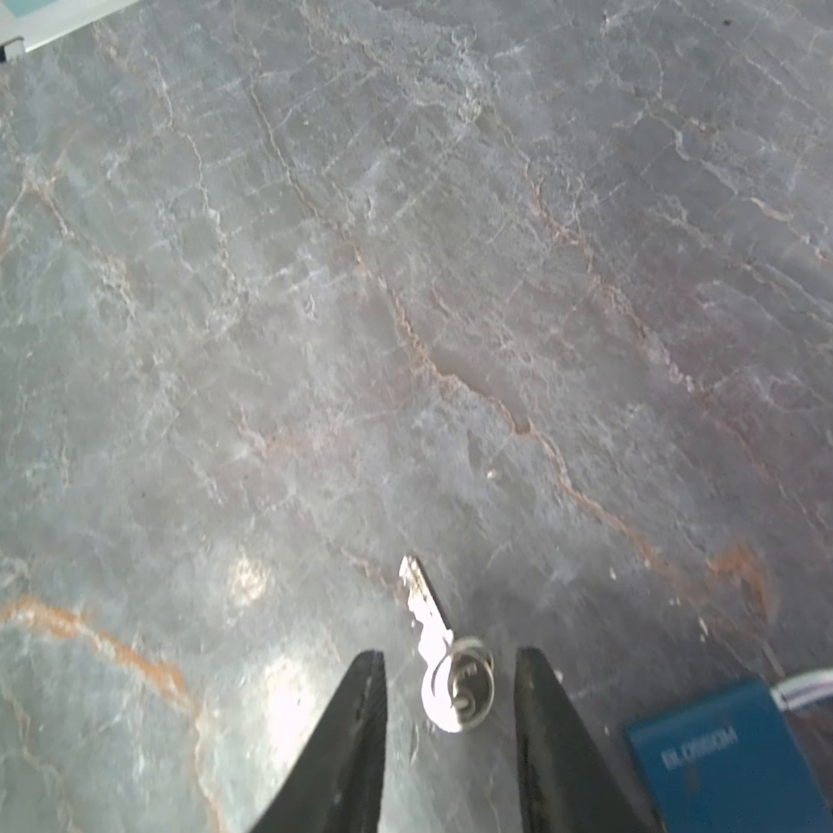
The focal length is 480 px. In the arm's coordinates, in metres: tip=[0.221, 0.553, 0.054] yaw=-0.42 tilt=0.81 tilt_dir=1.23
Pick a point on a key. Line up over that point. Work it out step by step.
Key: at (448, 674)
Going straight down, the gripper lands at: (457, 660)
Offset right in the picture ≈ -0.002 m
Offset up in the picture ≈ -0.003 m
Picture right, in the arm's axes = (cos(yaw), sin(yaw)) = (cos(-0.42), sin(-0.42)) = (0.913, -0.408)
Picture up, in the arm's axes = (-sin(yaw), cos(yaw)) = (0.408, 0.913)
Move = offset right * picture right + offset up * picture up = -0.002 * (0.913, -0.408) + (-0.003) * (0.408, 0.913) = (-0.003, -0.002) m
New position = tip + move = (0.221, 0.553) + (-0.003, -0.002) = (0.218, 0.551) m
Distance to move = sqrt((-0.003)^2 + (-0.002)^2) = 0.004 m
Lined up to begin with (within 0.02 m)? 0.004 < 0.02, so yes
